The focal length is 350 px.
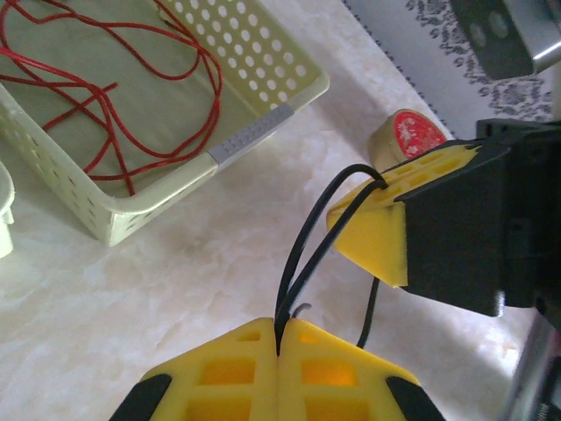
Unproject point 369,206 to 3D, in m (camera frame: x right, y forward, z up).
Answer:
(0.036, 0.131, 0.003)

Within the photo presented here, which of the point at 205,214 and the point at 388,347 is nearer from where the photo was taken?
the point at 205,214

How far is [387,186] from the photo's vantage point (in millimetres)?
141

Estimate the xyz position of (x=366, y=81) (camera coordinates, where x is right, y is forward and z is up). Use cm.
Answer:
(12.5, 46.5, 17.9)

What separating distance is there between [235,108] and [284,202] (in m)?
0.102

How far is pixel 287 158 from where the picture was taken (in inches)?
13.26

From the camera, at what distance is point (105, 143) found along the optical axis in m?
0.248

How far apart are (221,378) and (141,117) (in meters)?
0.255

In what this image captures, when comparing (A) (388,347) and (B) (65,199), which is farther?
(A) (388,347)

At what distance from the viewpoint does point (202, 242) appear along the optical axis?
26.1 cm

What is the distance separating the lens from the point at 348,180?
0.364 m

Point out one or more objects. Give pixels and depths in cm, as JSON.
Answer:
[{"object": "bench", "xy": [131, 289], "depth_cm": 22.5}]

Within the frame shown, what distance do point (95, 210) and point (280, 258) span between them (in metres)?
0.150

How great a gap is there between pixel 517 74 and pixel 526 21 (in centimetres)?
2.2

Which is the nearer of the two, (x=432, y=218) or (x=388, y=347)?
(x=432, y=218)

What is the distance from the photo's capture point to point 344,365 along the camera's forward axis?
2.79 inches

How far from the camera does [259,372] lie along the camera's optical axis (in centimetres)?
6.6

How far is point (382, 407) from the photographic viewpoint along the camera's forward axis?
0.056m
